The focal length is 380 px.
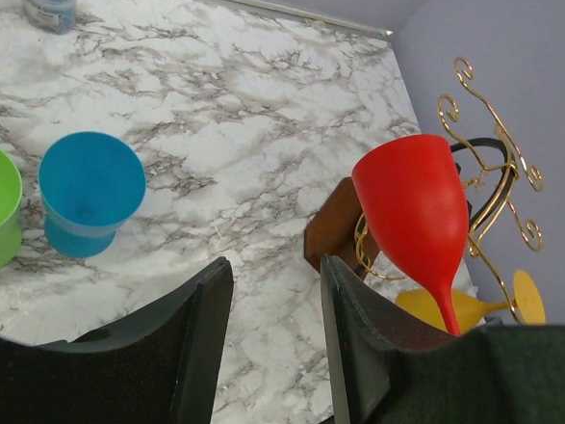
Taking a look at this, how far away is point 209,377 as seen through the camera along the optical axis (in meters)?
0.107

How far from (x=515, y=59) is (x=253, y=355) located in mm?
748

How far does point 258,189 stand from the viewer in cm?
59.8

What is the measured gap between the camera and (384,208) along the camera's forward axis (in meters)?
0.279

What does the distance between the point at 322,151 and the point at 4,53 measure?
0.478 m

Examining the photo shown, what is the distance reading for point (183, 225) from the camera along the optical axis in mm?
518

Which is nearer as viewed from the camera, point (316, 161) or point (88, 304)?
point (88, 304)

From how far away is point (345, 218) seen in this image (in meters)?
0.658

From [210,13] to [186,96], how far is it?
0.599 ft

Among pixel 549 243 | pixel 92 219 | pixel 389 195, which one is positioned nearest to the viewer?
pixel 389 195

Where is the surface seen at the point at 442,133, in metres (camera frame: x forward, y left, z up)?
(0.875, -0.376, 0.184)

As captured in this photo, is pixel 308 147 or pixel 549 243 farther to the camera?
pixel 549 243

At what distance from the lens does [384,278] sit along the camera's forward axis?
0.659 m

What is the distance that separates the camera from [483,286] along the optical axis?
0.827m

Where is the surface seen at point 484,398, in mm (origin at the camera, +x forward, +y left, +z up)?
(32, -17, -16)

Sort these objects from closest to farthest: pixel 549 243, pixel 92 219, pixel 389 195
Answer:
pixel 389 195, pixel 92 219, pixel 549 243

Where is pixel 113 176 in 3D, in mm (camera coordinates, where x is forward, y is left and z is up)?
(373, 166, 34)

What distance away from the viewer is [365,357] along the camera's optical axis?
0.210 feet

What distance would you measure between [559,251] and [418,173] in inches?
25.06

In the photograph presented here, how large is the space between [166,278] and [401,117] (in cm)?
64.3

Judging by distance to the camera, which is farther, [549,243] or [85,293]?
[549,243]

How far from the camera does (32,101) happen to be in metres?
0.462

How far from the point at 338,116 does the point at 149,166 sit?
0.393m
